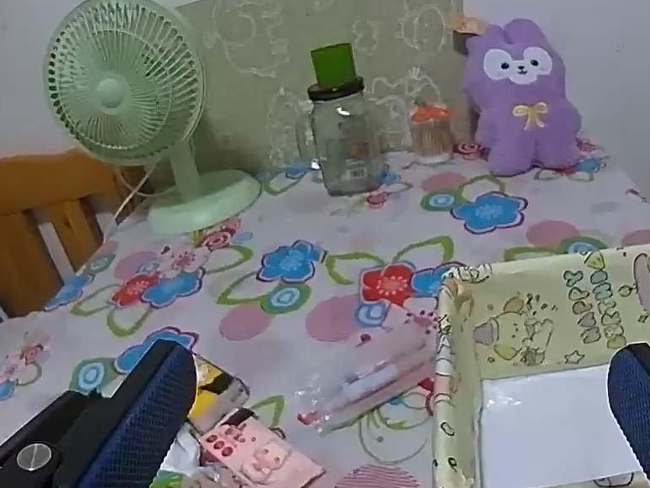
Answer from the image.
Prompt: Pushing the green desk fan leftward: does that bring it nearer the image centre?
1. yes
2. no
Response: 2

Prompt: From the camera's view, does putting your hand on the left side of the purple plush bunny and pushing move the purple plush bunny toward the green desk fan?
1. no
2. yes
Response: 1

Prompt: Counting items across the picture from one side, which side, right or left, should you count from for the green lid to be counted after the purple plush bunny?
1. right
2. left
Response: 1

